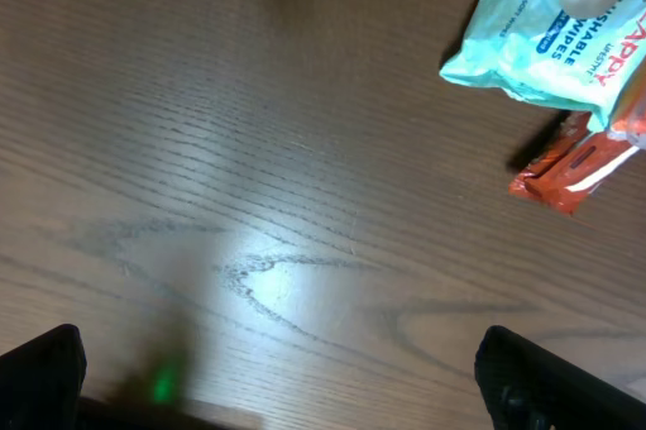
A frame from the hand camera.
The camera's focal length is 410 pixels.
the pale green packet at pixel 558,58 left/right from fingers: Right 127 millimeters
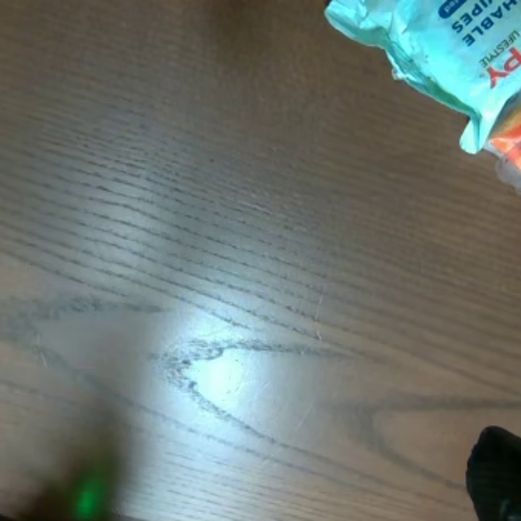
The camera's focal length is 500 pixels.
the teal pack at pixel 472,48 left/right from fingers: Right 85 millimeters
